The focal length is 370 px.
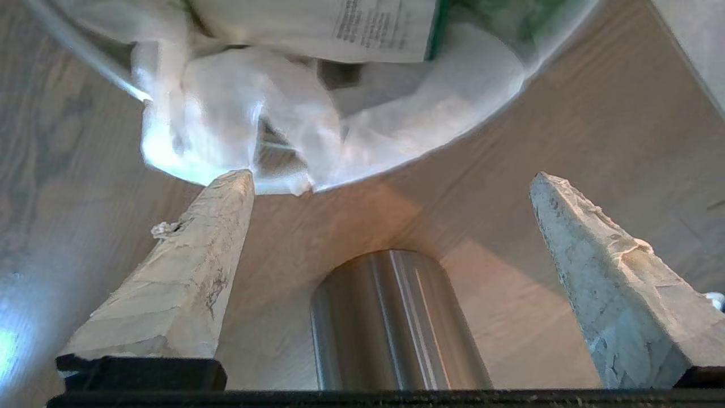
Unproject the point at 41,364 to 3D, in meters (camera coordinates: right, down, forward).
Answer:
(-0.571, 0.281, 0.645)

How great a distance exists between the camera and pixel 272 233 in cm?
55.2

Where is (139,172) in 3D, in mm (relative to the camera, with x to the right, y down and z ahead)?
(-288, -43, 468)

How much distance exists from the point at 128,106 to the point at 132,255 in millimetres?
229

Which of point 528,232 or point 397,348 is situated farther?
point 528,232

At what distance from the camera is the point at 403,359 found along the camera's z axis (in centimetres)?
45.5

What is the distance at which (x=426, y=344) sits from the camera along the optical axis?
18.59 inches

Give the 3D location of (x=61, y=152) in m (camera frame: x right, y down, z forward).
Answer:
(-0.367, -0.065, 0.441)

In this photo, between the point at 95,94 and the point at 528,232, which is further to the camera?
the point at 528,232

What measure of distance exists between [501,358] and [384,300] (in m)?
0.486

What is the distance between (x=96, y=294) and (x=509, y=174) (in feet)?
2.218

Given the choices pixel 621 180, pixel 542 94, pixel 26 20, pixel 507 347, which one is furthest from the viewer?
pixel 507 347

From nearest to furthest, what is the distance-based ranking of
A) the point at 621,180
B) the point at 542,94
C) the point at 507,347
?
the point at 542,94 → the point at 621,180 → the point at 507,347

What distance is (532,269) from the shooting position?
700 millimetres

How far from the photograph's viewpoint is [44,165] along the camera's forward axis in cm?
44.6

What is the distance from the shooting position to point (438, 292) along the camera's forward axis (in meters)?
0.568

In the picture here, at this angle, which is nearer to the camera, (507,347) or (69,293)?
(69,293)

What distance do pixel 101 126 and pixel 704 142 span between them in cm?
90.0

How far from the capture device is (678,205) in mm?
673

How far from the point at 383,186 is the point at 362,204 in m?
0.043

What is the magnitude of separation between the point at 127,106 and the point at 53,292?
0.343 metres

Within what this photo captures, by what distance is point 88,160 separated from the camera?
45.0 cm

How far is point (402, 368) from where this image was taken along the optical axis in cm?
44.7
